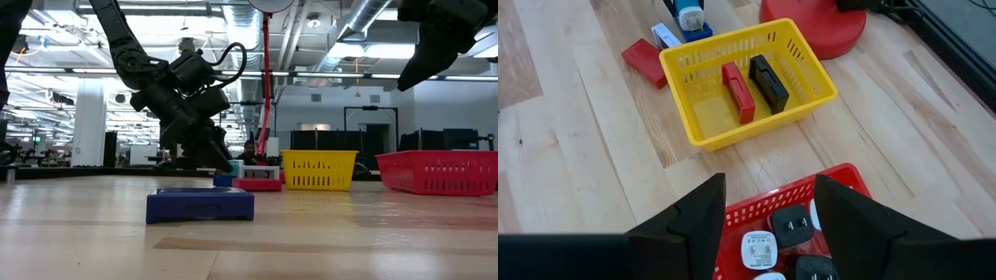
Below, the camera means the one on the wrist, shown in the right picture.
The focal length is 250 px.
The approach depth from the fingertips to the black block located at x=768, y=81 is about 189mm.
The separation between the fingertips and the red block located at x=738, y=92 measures 177mm.
